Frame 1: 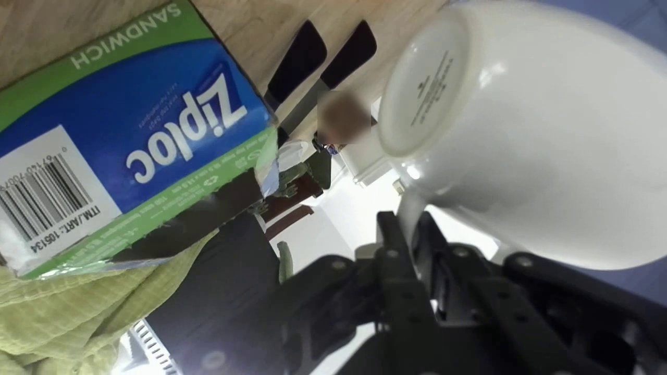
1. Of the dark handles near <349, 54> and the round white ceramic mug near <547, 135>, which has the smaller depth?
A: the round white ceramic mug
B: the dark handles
A
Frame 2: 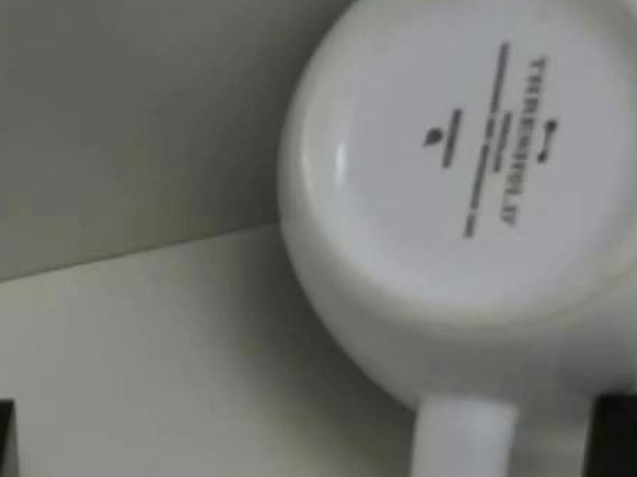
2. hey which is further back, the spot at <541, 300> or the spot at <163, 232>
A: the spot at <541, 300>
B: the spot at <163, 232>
B
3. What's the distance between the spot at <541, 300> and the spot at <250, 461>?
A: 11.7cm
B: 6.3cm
B
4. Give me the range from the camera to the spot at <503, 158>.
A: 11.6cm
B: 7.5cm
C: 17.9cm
C
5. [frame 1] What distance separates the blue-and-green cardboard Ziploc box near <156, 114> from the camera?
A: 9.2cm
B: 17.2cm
B
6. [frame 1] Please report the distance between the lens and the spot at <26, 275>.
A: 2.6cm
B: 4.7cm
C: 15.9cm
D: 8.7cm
C
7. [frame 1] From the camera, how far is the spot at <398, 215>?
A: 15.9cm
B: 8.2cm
A
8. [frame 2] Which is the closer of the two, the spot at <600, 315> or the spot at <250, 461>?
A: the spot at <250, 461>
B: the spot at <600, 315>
B
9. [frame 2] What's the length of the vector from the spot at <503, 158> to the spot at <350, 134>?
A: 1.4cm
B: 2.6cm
B
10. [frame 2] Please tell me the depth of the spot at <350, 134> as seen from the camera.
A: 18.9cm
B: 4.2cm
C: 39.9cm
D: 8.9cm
A
